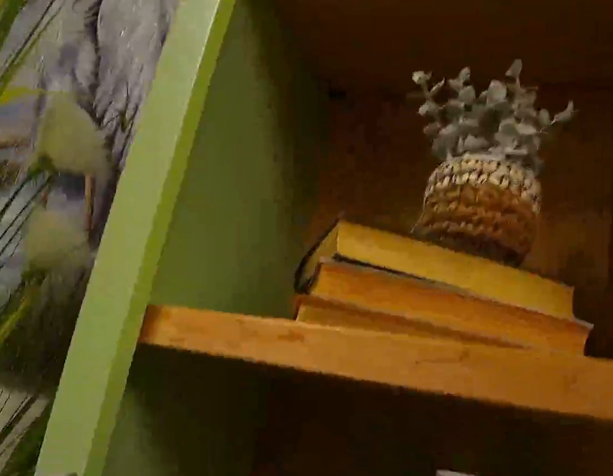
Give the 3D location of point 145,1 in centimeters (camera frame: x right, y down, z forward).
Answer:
(-28.6, -43.4, 98.4)

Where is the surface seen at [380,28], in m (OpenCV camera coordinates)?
(0.080, -0.226, 0.604)

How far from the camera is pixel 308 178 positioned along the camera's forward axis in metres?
0.669

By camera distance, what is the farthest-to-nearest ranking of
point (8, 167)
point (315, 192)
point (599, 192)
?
1. point (8, 167)
2. point (315, 192)
3. point (599, 192)

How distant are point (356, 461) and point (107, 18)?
36.00 inches

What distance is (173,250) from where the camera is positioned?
449 mm

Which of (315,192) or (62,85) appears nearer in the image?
(315,192)

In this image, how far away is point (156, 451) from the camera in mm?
431

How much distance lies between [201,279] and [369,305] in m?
0.176

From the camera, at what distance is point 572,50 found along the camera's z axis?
0.568 meters

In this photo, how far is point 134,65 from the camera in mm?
924

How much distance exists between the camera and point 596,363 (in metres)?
0.267

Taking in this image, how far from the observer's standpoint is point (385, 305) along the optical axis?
1.219 ft

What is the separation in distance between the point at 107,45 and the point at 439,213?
0.795 meters

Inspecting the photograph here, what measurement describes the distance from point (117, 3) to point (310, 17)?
590mm

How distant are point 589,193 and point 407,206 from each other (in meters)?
0.190

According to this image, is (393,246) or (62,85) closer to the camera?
(393,246)

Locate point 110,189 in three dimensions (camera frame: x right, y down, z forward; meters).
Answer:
(-0.303, -0.083, 0.833)

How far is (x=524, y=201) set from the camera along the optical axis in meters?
0.421

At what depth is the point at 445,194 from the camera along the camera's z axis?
1.427 feet

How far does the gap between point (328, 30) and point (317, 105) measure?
9.5 cm

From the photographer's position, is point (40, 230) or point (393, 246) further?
point (40, 230)

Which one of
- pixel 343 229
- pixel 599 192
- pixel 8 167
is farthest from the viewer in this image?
pixel 8 167
